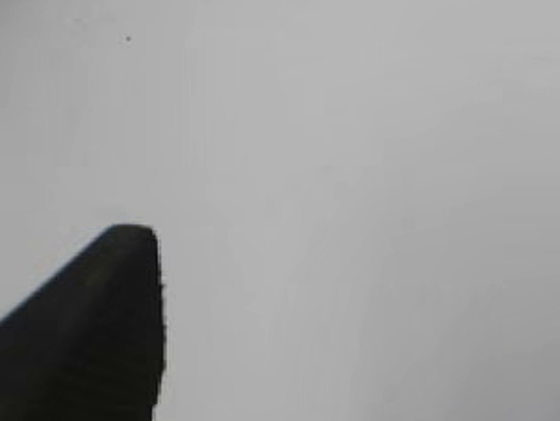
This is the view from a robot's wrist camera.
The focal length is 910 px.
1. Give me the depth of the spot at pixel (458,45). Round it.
41 centimetres
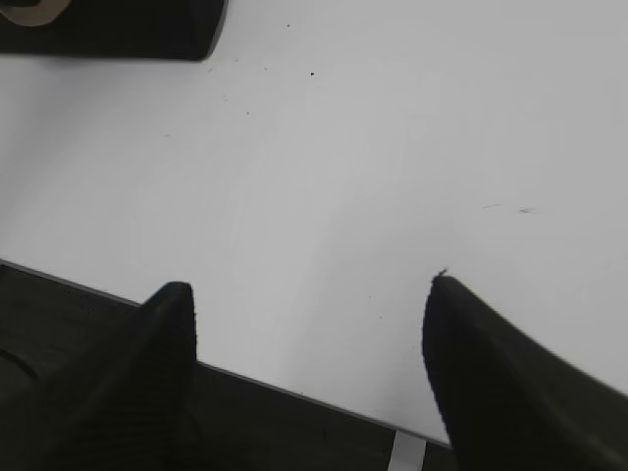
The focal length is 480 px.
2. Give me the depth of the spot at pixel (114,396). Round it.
7 centimetres
